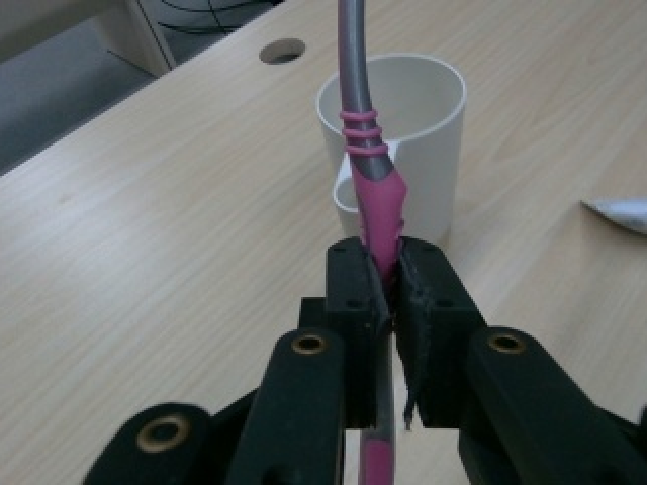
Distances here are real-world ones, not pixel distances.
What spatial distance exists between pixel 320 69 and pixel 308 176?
5.73 inches

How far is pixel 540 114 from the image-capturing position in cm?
33.5

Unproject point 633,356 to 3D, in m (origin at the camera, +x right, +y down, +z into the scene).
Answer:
(0.159, 0.059, 0.216)

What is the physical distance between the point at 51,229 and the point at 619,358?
39.4cm

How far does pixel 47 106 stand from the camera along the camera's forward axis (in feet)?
5.674

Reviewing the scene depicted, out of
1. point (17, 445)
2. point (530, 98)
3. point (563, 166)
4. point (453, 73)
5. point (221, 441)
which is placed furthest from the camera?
point (530, 98)

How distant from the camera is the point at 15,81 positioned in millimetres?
1891

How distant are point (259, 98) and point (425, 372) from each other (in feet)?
1.243

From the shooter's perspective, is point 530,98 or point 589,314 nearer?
point 589,314

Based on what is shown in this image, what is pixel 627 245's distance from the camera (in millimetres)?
254

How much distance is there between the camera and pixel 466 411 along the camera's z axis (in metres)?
0.075

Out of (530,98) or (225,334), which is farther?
(530,98)

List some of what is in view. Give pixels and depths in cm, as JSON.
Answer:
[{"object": "toothbrush", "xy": [377, 190], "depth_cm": 9.2}]

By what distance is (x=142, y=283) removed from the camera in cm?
30.2

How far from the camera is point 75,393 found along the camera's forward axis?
26.1 centimetres

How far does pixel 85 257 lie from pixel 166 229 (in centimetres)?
6.1

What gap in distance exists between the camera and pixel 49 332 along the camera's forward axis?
29.1cm

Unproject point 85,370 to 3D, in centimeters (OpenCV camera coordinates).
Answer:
(-14.2, 7.7, 26.9)
